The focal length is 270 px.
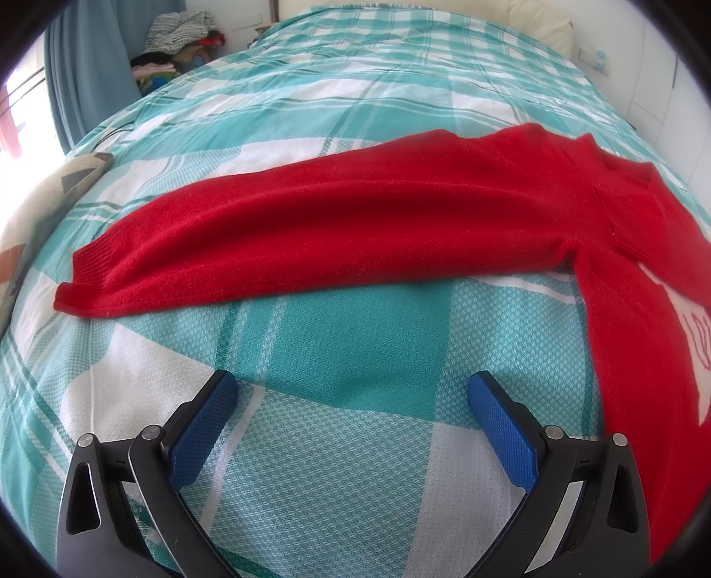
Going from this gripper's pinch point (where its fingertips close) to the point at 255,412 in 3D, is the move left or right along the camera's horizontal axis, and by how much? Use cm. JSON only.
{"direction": "left", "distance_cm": 3.4}

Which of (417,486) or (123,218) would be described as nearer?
(417,486)

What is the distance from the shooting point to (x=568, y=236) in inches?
4.66

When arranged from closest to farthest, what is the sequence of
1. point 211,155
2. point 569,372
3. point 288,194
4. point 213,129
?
1. point 569,372
2. point 288,194
3. point 211,155
4. point 213,129

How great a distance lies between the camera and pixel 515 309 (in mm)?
105

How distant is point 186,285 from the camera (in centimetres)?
11.5

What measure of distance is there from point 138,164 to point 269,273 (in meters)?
0.274

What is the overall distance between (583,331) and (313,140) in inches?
8.39

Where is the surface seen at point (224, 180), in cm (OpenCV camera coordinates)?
(-7.8, -7.0, 14.4)

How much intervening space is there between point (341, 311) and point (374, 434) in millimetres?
48

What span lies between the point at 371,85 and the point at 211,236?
26.7 cm

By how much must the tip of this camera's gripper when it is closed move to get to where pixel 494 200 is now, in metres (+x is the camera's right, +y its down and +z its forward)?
(0.079, -0.087, 0.001)

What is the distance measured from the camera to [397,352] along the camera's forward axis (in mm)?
96

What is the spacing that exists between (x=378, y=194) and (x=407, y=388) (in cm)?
9.0

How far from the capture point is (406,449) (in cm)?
7.6

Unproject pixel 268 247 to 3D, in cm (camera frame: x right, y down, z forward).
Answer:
(-3.8, -2.1, 12.0)

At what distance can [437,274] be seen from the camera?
11.5 centimetres

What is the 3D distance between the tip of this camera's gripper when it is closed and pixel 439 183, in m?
0.105

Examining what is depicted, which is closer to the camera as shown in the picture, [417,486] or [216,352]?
[417,486]

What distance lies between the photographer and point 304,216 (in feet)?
0.409

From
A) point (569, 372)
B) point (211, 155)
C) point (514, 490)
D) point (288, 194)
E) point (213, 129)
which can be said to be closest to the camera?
point (514, 490)

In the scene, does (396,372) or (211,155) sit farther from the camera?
(211,155)

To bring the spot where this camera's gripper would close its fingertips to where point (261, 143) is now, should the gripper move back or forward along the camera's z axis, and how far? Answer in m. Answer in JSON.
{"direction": "forward", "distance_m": 0.059}

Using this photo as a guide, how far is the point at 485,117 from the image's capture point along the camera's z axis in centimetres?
20.3

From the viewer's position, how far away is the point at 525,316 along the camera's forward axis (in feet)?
0.338

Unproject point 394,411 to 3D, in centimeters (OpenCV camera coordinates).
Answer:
(1.4, 3.8, 8.3)

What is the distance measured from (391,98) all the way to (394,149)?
0.423ft
